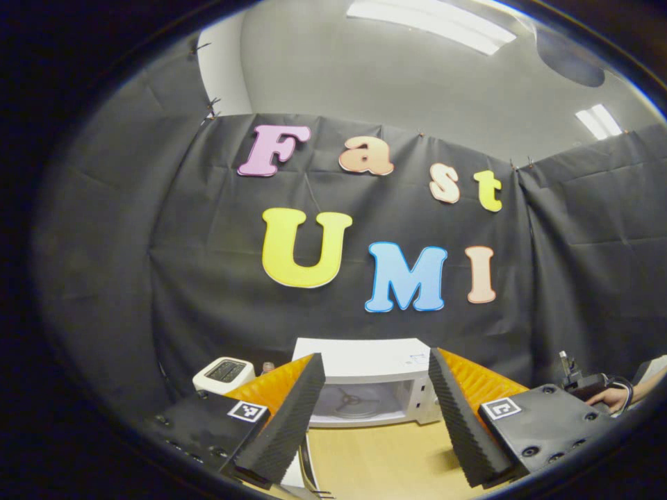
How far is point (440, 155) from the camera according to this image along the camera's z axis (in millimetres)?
1034

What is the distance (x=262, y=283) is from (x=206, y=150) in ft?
2.554

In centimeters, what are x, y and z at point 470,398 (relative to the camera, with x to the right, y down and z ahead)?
(5.9, 8.0, 6.6)

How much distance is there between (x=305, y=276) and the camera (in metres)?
0.809

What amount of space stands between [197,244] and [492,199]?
148.1 centimetres

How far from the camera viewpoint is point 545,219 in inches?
32.25

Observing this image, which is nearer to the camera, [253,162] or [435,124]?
[253,162]

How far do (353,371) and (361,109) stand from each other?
2619 mm

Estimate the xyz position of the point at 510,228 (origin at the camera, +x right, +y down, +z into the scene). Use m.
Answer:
(0.998, -0.153, 0.970)

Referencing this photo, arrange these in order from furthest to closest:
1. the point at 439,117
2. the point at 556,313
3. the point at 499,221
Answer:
the point at 439,117 → the point at 499,221 → the point at 556,313

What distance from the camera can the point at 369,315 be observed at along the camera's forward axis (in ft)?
2.717

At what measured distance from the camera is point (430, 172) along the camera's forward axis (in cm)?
98.8

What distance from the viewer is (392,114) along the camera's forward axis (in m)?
1.984

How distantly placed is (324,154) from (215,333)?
3.183 ft

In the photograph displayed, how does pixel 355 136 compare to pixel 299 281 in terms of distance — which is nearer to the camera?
pixel 299 281

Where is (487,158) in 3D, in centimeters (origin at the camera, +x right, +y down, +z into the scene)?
(97.2, -70.5, 108.4)

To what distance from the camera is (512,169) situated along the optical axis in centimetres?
107.0

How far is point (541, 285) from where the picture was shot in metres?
0.769

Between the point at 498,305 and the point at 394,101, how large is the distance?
2331 millimetres

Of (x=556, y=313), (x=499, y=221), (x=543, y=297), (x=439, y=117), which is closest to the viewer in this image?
(x=556, y=313)

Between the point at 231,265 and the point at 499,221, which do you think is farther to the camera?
the point at 499,221

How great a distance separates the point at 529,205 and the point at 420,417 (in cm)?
142.0

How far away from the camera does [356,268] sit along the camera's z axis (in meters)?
0.853
